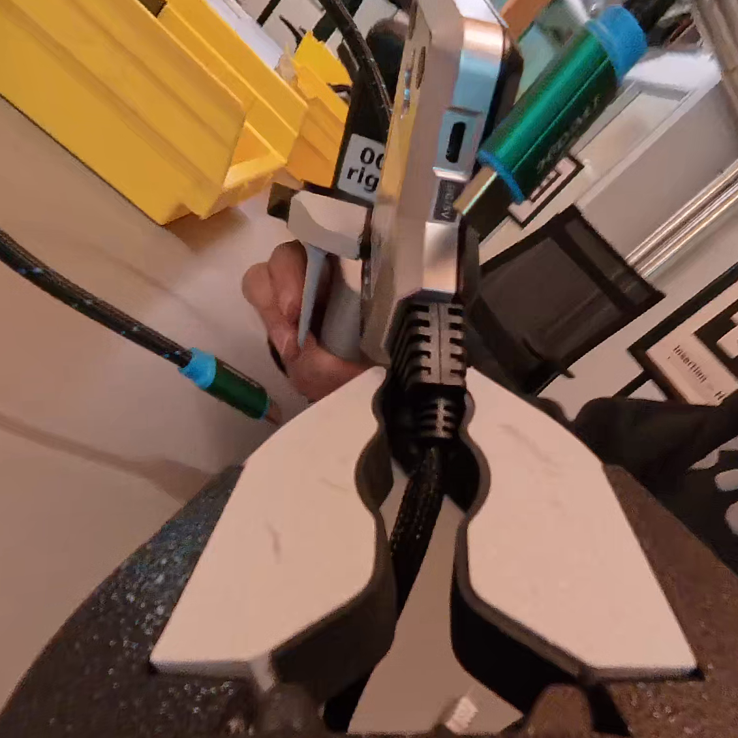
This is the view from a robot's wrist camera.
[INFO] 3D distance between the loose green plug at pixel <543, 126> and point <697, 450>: 38.3 cm.
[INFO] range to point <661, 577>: 6.6 cm.
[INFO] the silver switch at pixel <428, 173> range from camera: 12.3 cm.
